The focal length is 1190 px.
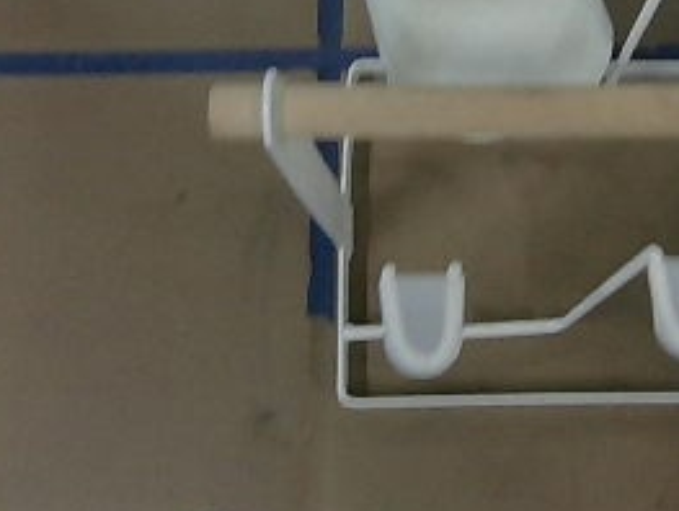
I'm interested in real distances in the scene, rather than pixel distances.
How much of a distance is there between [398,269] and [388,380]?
0.041 metres

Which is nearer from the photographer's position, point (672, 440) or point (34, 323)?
point (672, 440)

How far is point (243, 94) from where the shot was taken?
0.317m

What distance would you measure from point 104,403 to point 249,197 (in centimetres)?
9.2

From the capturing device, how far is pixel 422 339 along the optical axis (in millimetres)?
428

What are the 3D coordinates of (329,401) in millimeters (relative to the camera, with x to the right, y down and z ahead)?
(-3, 53, 456)

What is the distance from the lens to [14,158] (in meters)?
0.491

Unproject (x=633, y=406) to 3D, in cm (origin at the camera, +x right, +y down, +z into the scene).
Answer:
(10.8, 5.6, 43.9)

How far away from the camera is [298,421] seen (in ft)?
1.497

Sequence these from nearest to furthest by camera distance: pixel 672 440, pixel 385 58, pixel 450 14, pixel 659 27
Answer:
pixel 450 14 < pixel 385 58 < pixel 672 440 < pixel 659 27

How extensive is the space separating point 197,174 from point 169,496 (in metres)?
0.120

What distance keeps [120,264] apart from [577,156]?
0.180 m

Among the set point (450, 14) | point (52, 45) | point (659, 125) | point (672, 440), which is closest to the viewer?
point (659, 125)

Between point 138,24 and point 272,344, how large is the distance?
143 millimetres

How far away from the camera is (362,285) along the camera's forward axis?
460mm

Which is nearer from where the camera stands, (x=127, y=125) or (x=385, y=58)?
(x=385, y=58)

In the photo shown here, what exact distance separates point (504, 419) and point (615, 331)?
2.06 inches

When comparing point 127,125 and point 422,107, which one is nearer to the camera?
point 422,107

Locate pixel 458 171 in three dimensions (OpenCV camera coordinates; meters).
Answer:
(0.046, -0.032, 0.463)

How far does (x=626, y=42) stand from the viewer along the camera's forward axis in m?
0.464

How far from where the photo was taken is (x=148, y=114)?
0.488m

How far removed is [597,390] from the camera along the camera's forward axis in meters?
0.442

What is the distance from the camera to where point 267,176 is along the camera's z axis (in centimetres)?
47.5
